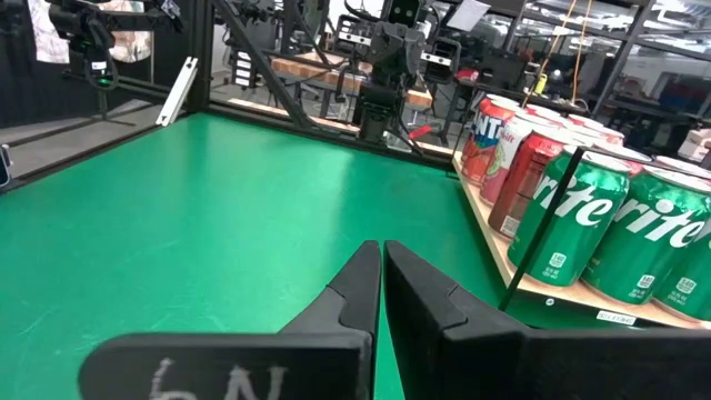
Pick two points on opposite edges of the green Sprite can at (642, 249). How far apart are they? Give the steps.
Physical size ≈ 12.8 cm
Edges: (617, 299), (682, 173)
Apparent size = √((682 - 617)² + (299 - 173)²) = 142 px
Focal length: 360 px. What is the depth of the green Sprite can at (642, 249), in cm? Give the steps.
Depth = focal length · physical size / apparent size = 360 · 12.8 / 142 = 32.5 cm
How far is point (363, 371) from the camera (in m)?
0.036
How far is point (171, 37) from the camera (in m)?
0.739
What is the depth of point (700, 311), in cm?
33.3
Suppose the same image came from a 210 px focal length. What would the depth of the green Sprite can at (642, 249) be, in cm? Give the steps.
Depth = focal length · physical size / apparent size = 210 · 12.8 / 142 = 18.9 cm
